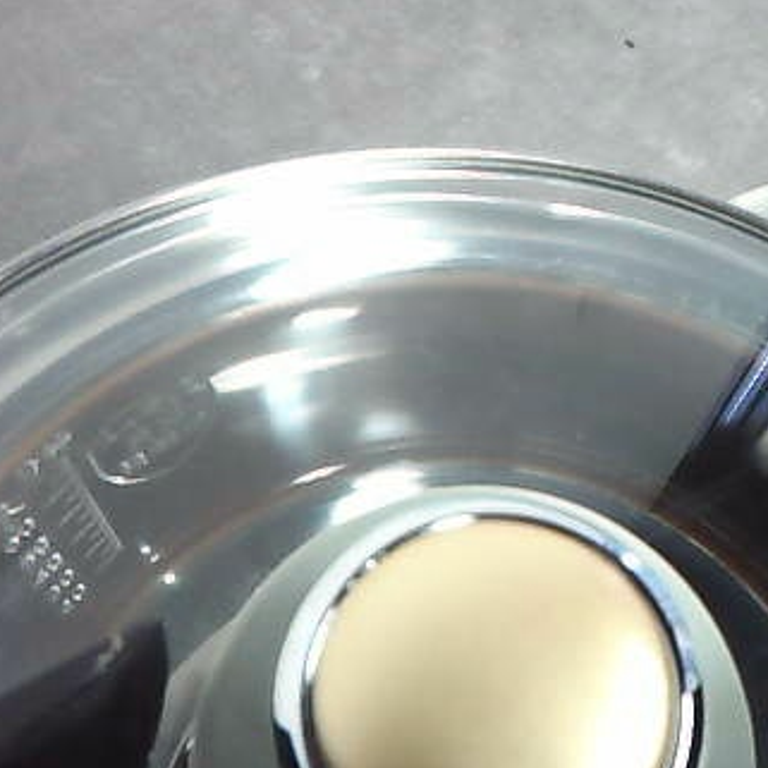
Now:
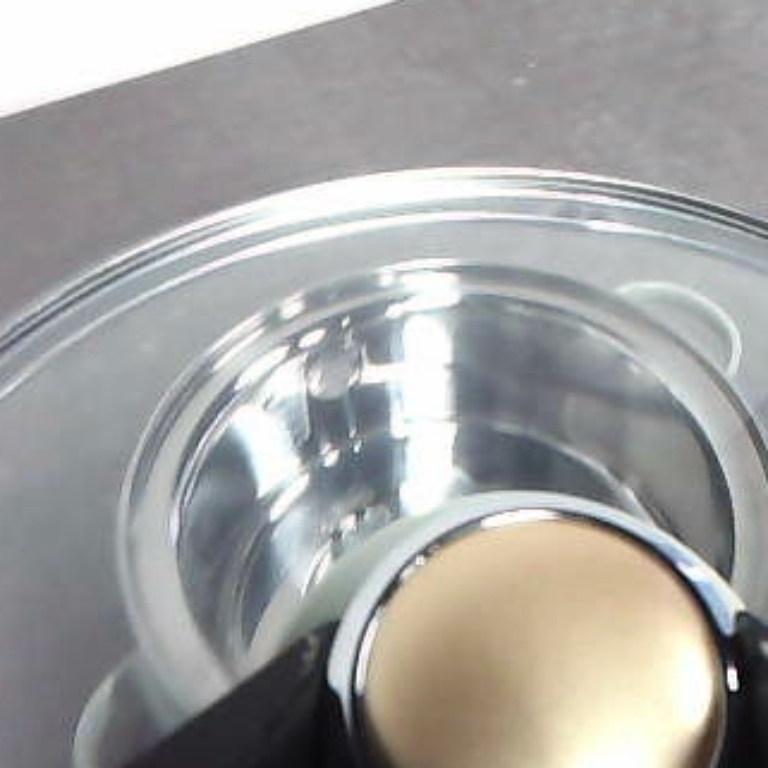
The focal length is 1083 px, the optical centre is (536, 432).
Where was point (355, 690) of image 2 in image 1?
moved
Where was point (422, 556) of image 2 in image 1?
moved
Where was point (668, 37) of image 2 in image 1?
out of view
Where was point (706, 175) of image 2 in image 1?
out of view
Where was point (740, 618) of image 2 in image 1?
on the gripper
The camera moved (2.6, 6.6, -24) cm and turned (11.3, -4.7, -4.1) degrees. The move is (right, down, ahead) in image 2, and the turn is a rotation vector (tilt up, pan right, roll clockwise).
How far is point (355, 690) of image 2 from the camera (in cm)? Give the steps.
In image 1: it moved, so can't triangulate
Estimated depth ≈ 10.8 cm
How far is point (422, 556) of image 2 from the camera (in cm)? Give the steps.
In image 1: it moved, so can't triangulate
Estimated depth ≈ 11.5 cm
